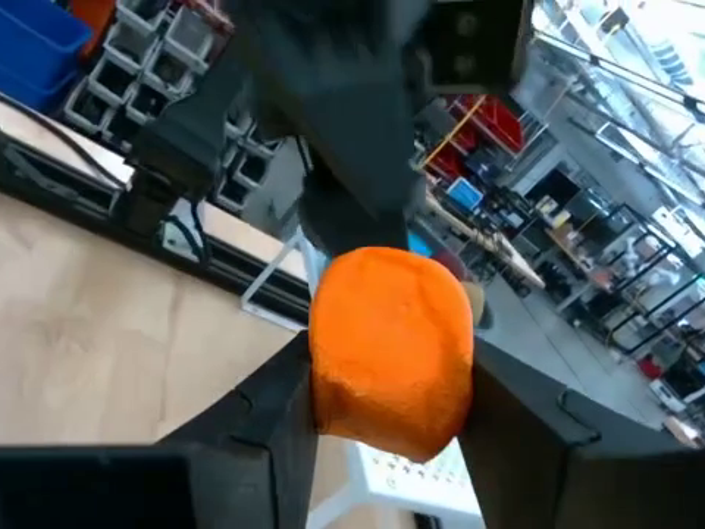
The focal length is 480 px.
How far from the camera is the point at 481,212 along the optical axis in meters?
2.825

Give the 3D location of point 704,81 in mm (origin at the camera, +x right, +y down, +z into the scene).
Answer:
(3344, -1740, 4621)

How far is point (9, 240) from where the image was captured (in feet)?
1.372

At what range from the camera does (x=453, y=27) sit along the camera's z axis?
0.623 feet

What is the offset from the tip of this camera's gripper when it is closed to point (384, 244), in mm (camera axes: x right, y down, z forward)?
(6, -27, 76)

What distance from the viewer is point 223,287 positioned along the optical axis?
1.910 feet

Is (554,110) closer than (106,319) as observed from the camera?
No

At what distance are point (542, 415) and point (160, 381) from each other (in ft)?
1.371

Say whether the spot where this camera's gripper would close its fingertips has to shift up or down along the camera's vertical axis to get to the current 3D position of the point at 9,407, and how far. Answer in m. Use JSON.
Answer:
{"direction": "down", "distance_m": 0.081}

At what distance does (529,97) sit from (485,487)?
19.637ft

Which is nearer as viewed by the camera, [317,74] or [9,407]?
[317,74]

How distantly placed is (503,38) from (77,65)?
208.6 cm

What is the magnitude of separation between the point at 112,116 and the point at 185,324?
1.653 metres

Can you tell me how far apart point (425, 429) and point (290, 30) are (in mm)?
105

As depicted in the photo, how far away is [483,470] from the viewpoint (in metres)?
0.084

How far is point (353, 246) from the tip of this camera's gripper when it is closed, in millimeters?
81

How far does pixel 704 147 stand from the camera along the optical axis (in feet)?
16.882

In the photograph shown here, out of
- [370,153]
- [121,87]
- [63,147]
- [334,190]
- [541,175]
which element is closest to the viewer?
[370,153]

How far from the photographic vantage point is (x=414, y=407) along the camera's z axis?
84 millimetres

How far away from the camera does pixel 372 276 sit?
9.2cm

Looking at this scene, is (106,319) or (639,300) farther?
(639,300)

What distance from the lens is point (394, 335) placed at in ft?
0.284

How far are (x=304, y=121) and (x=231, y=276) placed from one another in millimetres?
488

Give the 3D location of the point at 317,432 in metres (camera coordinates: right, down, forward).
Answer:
(-0.007, 0.032, 0.091)

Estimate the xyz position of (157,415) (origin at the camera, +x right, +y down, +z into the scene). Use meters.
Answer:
(-0.166, 0.128, 0.396)

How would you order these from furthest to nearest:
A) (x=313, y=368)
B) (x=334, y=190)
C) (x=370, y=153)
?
(x=334, y=190) > (x=370, y=153) > (x=313, y=368)

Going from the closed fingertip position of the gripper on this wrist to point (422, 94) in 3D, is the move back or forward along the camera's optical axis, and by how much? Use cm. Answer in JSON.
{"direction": "forward", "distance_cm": 10.4}
